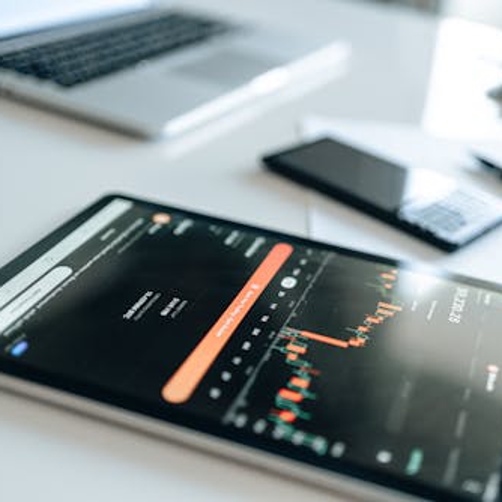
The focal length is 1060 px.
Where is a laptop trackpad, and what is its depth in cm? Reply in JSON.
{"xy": [226, 68], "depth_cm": 89.1}
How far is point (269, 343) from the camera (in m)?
0.58
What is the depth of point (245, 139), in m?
0.81
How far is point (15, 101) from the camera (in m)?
0.82
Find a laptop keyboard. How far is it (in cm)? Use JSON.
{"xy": [105, 50], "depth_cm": 88.8}
